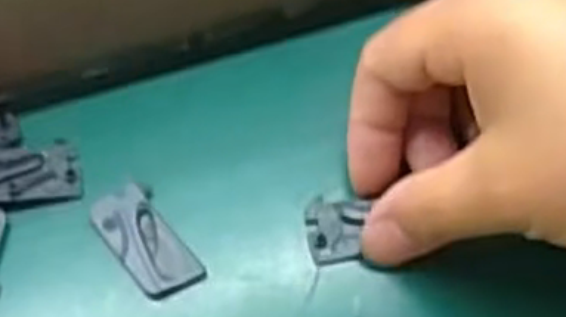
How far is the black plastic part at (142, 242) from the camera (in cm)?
28.7
